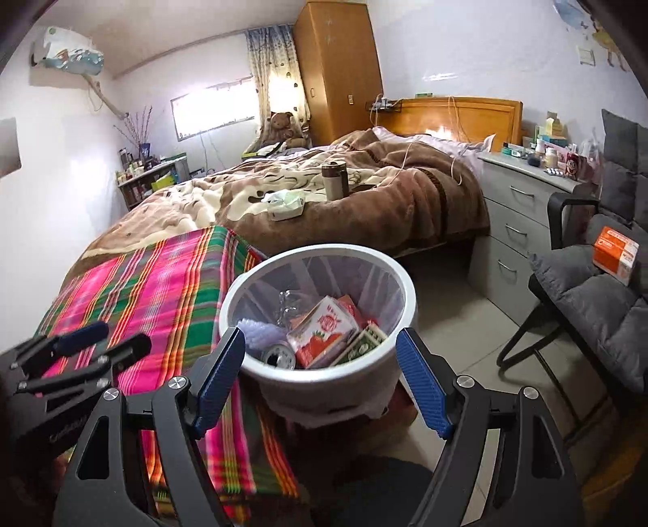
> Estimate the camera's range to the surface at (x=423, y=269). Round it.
1.10m
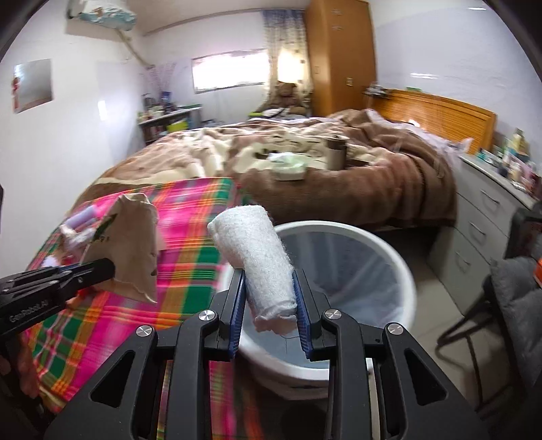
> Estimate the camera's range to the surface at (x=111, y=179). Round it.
0.69m
